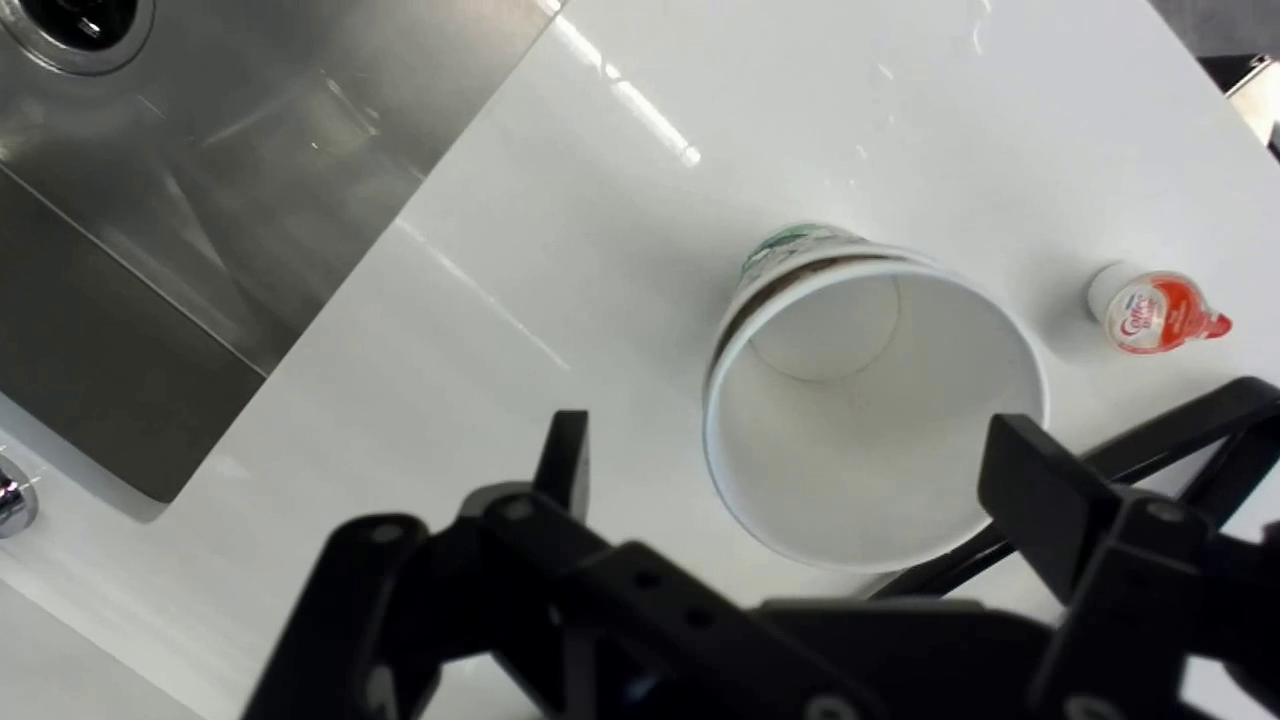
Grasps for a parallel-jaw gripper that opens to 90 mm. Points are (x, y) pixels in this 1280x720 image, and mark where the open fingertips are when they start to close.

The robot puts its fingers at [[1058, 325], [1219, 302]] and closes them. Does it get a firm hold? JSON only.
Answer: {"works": true}

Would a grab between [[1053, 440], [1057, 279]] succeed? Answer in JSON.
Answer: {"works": false, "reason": "slips"}

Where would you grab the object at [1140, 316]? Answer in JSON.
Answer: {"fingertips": [[1127, 359], [1153, 233]]}

